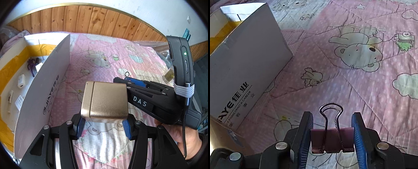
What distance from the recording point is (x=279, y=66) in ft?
0.907

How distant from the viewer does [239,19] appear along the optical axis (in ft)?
0.968

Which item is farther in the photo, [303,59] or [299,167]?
[303,59]

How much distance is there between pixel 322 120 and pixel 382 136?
0.081 m

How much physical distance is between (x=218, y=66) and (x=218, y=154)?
143mm

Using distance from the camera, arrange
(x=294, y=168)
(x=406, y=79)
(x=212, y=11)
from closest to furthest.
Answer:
1. (x=294, y=168)
2. (x=406, y=79)
3. (x=212, y=11)

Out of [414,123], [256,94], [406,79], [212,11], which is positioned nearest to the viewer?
[414,123]

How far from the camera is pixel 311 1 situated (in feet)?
1.381

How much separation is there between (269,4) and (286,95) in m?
0.420

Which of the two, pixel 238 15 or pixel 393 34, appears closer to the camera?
pixel 393 34

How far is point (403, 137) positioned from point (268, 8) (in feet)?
0.842

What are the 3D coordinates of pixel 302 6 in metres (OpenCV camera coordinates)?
(-0.038, -0.227, 0.417)

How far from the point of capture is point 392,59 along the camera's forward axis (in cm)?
22.9

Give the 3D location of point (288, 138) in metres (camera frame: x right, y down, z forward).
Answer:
(-0.017, 0.034, 0.094)

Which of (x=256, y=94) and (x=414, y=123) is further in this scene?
(x=256, y=94)

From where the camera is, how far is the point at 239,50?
0.647ft

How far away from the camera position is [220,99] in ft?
0.635

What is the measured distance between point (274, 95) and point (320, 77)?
82 millimetres

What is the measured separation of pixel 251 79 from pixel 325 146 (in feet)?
0.559

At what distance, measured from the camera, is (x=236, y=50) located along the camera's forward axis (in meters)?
0.193

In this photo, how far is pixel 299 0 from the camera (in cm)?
45.0

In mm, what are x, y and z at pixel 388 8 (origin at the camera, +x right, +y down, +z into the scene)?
(176, -184, 311)

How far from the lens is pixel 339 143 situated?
10.9 centimetres
